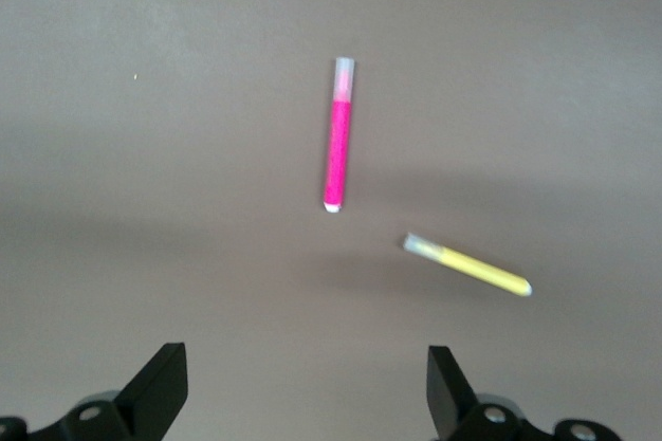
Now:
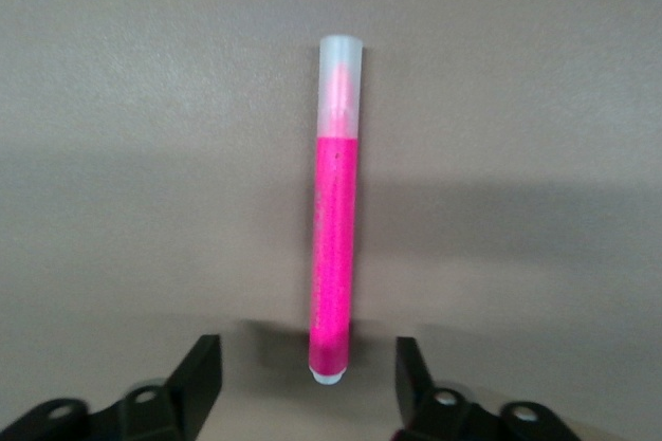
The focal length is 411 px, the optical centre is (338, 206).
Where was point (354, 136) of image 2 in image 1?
[348, 100]
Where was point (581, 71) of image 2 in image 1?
[446, 76]
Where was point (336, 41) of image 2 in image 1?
[343, 59]
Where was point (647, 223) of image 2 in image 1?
[473, 144]
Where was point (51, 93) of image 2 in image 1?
[209, 73]
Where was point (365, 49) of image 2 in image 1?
[354, 61]
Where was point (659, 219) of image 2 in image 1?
[478, 142]
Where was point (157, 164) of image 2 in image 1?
[257, 109]
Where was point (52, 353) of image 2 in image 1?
[200, 199]
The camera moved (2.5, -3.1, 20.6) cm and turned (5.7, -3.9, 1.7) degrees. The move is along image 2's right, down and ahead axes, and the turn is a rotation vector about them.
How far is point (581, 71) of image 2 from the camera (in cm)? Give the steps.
Match in image 1: (446, 76)
Lens distortion: small
Corrected for the turn = (446, 76) rotated by (-5.7, 3.9, -1.7) degrees = (470, 114)
Disparity in x = 470 - 581 = -111 px
Pixels from centre = 470 - 338 = 132 px
Depth = (focal length * move right - pixels from centre * move ahead) / disparity = (411 * 2.5 - 132 * 20.6) / (-111) = (1027.5 - 2719.2) / (-111) = -1691.7 / (-111) = 15.2 cm
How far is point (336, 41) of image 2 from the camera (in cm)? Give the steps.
Match in image 1: (343, 59)
Lens distortion: small
Corrected for the turn = (343, 59) rotated by (-5.7, 3.9, -1.7) degrees = (367, 103)
Disparity in y = 103 - 41 = 62 px
Pixels from centre = 103 - 206 = -103 px
Depth = (focal length * move down - pixels from centre * move ahead) / disparity = (411 * (-3.1) - (-103) * 20.6) / 62 = (-1274.1 - (-2121.8)) / 62 = 847.7 / 62 = 13.7 cm
